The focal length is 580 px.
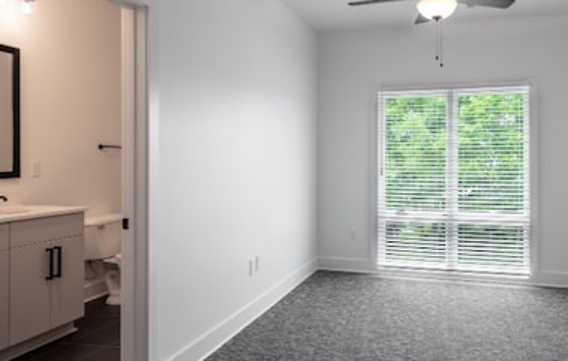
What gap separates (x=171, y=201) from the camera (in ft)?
10.8

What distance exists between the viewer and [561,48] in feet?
16.8

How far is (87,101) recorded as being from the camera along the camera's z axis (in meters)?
5.37

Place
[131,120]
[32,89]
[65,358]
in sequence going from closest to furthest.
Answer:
[131,120] < [65,358] < [32,89]

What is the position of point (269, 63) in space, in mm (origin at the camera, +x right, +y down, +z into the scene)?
(-108, -936, 4785)

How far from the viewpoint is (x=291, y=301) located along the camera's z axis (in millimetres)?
4907

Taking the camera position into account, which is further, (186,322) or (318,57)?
(318,57)

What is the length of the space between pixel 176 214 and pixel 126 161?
0.44m

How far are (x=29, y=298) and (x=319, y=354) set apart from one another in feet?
6.04

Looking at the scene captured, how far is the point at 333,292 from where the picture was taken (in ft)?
16.9

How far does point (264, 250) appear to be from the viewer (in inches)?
186

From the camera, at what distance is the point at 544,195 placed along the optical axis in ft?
17.0

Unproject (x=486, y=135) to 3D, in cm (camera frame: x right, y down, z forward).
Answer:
(194, -44, 541)

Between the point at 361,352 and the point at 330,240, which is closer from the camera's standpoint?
the point at 361,352

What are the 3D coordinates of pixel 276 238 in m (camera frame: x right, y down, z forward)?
(-0.06, 0.50, 5.01)

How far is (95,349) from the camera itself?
391cm

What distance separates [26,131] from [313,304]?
9.25ft

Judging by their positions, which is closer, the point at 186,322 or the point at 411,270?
the point at 186,322

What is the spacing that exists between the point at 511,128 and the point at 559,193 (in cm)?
76

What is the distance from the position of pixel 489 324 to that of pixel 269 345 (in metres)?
1.62

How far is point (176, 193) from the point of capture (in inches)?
131

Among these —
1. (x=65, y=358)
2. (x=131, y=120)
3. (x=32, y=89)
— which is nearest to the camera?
(x=131, y=120)

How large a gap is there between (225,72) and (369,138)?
229cm
